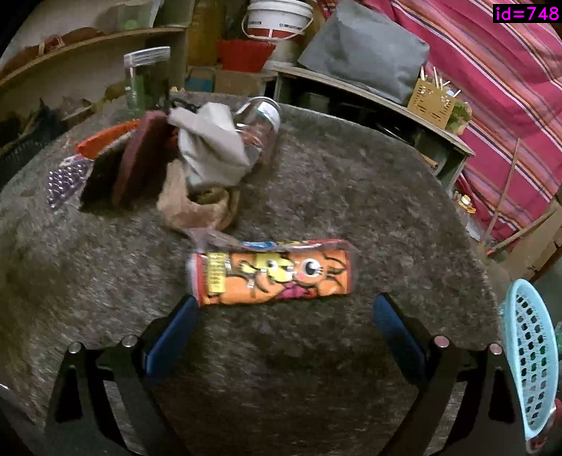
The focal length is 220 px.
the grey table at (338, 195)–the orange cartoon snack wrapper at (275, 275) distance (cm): 12.9
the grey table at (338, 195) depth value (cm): 22.2
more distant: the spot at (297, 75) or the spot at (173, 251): spot at (297, 75)
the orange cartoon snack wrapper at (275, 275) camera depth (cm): 12.6
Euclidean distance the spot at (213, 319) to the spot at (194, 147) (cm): 11.4
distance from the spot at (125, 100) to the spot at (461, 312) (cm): 69.1
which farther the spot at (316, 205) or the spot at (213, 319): spot at (316, 205)
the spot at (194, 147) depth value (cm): 14.1
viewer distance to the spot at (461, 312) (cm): 13.7
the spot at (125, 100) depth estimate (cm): 37.0
